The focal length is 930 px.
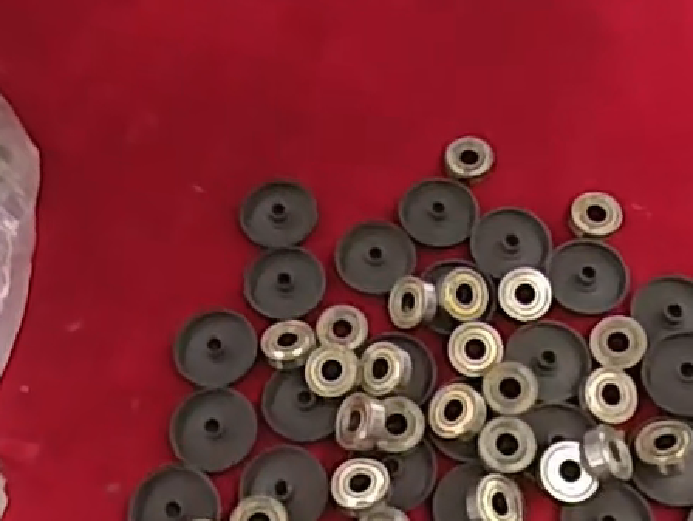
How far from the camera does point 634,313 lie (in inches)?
14.71

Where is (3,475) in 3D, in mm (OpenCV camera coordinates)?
(-134, 84, 362)

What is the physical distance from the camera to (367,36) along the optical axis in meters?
0.451

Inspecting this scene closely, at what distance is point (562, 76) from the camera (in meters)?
0.437

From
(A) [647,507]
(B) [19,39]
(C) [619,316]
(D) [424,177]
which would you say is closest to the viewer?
(A) [647,507]

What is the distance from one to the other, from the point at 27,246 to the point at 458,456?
0.186 metres

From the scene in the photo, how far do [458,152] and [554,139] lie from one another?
4.5 cm

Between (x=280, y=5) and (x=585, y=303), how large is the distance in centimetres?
21.4

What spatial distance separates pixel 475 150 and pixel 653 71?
0.100 m

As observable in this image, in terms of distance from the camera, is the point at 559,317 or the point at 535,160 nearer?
the point at 559,317

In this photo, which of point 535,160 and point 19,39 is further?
point 19,39

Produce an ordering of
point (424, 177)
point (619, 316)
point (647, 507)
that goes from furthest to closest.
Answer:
point (424, 177) > point (619, 316) > point (647, 507)

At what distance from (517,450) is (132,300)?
170 mm

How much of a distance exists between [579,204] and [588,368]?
7.4 centimetres

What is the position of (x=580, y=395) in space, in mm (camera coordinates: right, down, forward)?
(91, 52, 359)

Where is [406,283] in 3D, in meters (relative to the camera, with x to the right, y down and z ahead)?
(0.024, 0.010, 0.380)

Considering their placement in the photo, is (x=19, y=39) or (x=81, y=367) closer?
(x=81, y=367)

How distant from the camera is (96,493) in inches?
14.08

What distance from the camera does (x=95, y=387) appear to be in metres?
0.375

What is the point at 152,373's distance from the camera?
377 mm

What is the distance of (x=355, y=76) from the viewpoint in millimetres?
440

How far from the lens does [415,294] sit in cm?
37.3

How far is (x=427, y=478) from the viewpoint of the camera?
348 millimetres
